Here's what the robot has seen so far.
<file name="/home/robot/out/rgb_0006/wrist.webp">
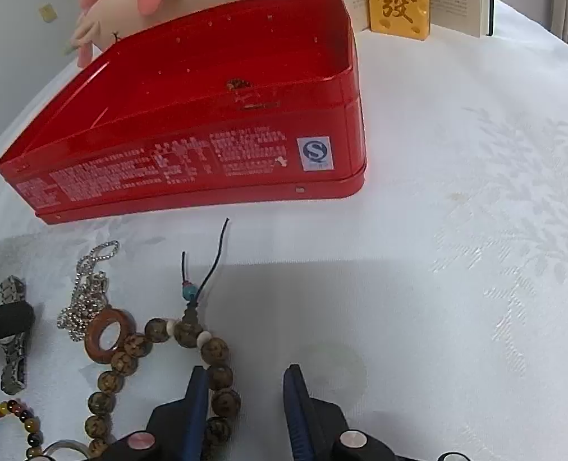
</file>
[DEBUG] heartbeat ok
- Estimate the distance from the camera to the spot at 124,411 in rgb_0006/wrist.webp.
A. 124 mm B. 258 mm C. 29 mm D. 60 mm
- A
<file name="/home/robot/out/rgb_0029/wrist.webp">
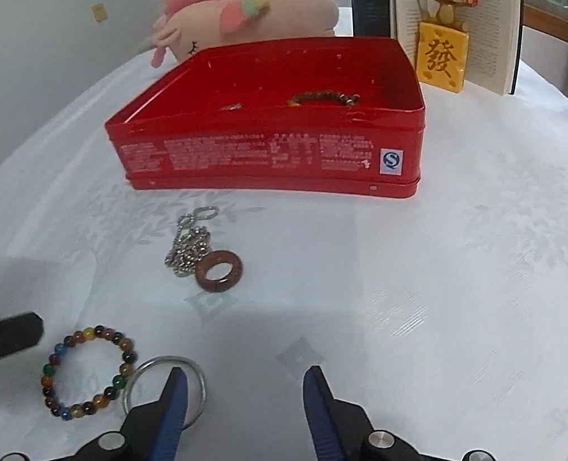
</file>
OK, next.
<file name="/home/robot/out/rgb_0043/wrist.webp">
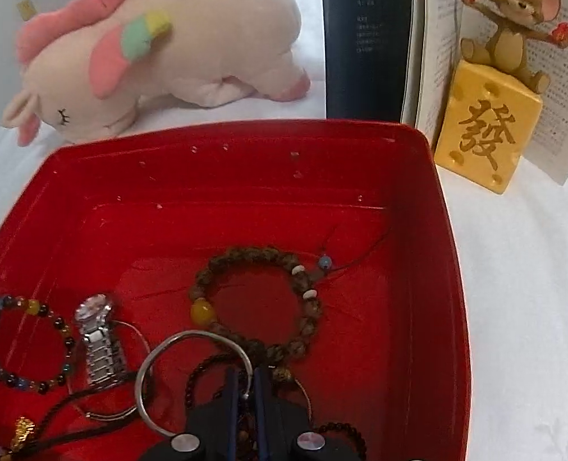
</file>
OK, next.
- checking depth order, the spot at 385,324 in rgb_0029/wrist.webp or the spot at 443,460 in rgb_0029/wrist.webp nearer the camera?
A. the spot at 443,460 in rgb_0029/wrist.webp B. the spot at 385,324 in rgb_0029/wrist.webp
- A
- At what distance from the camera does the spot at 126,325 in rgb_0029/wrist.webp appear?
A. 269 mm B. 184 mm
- B
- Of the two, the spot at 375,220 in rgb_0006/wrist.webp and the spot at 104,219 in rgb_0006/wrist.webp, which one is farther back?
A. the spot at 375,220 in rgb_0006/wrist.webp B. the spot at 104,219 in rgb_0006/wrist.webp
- B
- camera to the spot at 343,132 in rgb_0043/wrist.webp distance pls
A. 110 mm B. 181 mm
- B
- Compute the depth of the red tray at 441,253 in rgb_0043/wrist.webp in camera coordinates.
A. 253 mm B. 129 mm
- B
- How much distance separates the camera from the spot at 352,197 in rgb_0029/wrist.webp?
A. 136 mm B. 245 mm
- B
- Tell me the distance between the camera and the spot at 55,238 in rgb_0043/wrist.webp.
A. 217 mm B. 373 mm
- A
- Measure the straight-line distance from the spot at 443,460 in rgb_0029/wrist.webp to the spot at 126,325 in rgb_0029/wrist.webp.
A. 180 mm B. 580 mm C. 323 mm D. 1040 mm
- A
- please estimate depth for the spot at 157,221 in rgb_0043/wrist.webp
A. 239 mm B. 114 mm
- A
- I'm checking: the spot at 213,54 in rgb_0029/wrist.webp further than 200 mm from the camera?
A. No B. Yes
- B
